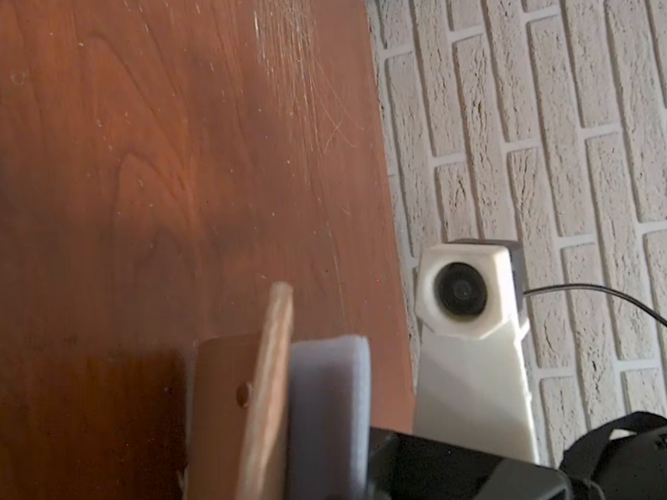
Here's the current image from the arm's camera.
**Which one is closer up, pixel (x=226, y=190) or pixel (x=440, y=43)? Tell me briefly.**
Pixel (x=226, y=190), I think.

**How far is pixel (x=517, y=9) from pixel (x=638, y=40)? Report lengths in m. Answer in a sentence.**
I'd say 0.149 meters.

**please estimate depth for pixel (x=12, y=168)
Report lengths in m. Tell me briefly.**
Maybe 0.151 meters.

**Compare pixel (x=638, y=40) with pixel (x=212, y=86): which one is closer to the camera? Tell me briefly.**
Looks like pixel (x=212, y=86).

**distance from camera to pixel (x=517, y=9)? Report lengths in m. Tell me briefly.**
Estimated at 0.642 meters.

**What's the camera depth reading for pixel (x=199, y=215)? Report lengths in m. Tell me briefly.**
Depth: 0.238 meters.

